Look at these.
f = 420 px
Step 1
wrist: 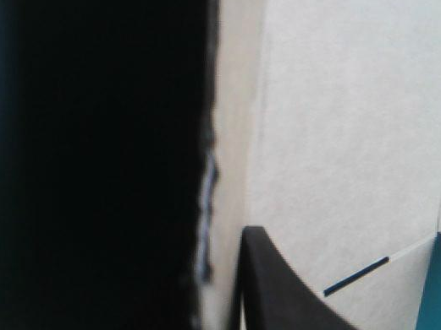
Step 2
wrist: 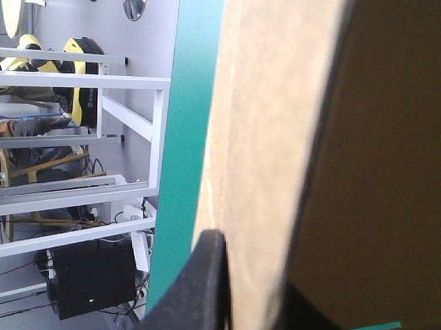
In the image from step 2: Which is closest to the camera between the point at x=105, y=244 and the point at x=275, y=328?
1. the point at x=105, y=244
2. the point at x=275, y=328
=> 2. the point at x=275, y=328
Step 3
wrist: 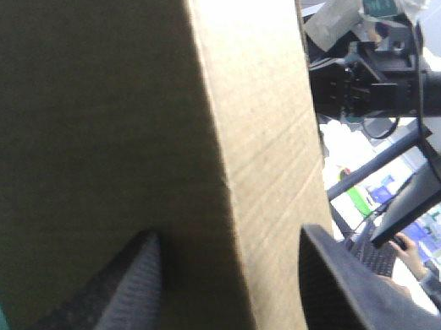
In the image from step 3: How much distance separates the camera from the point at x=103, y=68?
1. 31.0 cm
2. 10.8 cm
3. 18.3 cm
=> 2. 10.8 cm
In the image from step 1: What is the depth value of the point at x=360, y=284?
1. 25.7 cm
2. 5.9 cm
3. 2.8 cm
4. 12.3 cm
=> 1. 25.7 cm
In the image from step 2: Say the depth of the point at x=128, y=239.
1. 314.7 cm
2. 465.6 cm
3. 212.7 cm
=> 1. 314.7 cm
